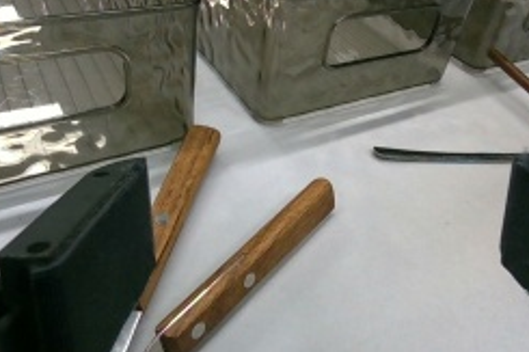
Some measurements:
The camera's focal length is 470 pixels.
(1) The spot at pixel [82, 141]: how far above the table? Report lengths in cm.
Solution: 1.8 cm
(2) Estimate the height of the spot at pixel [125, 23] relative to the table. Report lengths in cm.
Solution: 7.1 cm
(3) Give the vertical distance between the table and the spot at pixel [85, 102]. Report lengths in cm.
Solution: 3.6 cm
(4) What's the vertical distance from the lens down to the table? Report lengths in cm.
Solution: 15.9 cm
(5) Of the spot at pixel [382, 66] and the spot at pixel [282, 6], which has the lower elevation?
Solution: The spot at pixel [382, 66]
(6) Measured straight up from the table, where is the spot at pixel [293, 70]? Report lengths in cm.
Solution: 3.5 cm
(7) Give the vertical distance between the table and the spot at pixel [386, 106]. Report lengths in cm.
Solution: 0.0 cm
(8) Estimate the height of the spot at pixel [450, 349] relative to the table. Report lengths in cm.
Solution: 0.0 cm
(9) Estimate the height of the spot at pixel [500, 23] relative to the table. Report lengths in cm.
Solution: 4.1 cm
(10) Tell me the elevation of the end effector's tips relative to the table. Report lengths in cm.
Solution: 8.3 cm
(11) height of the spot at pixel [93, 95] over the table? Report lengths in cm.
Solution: 3.8 cm
